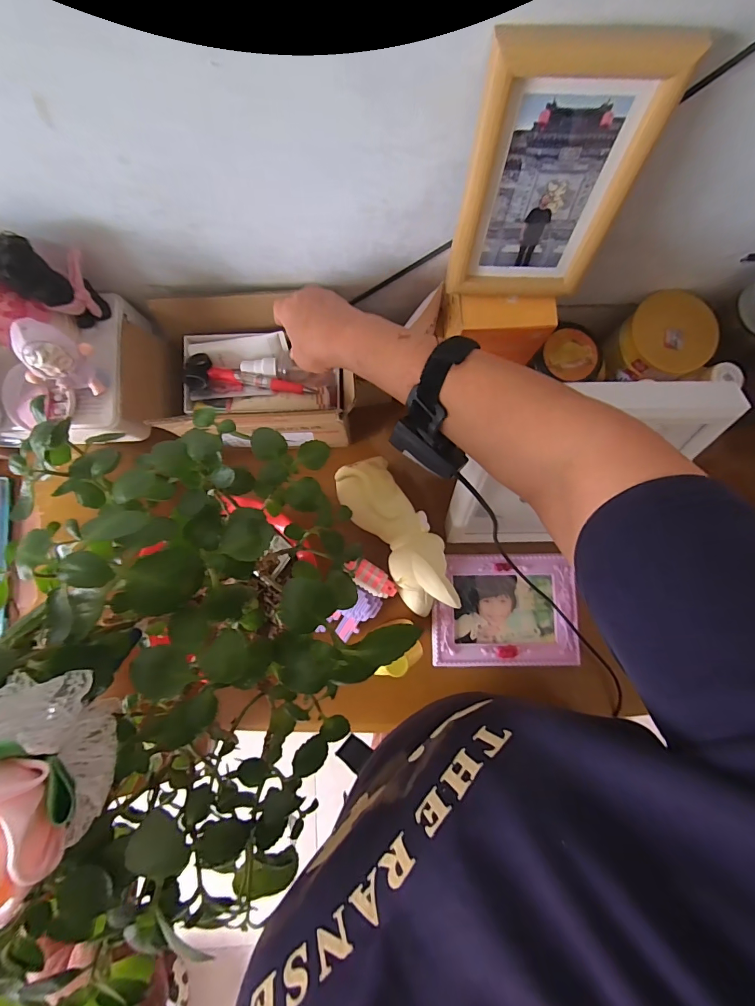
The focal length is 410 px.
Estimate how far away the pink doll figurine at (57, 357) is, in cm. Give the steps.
Opposite edges: (11, 323), (104, 391)
True span parallel to the image plane ≈ 10.9 cm
Span in pixels = √((104 − 11)² + (391 − 323)²) = 115 px
Distance = focal length × true span / span in pixels = 410 × 10.9 / 115 = 38.9 cm
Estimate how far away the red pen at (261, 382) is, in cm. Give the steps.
Opposite edges: (206, 372), (315, 391)
True span parallel to the image plane ≈ 12.6 cm
Span in pixels = √((315 − 206)² + (391 − 372)²) = 111 px
Distance = focal length × true span / span in pixels = 410 × 12.6 / 111 = 46.5 cm
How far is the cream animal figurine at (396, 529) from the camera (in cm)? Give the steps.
Opposite edges: (358, 461), (453, 608)
True span parallel to the image plane ≈ 23.6 cm
Span in pixels = √((453 − 358)² + (608 − 461)²) = 175 px
Distance = focal length × true span / span in pixels = 410 × 23.6 / 175 = 55.3 cm
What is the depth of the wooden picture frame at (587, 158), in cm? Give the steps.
Opposite edges: (568, 25), (568, 295)
True span parallel to the image plane ≈ 20.3 cm
Span in pixels = 295 − 25 = 270 px
Distance = focal length × true span / span in pixels = 410 × 20.3 / 270 = 30.8 cm
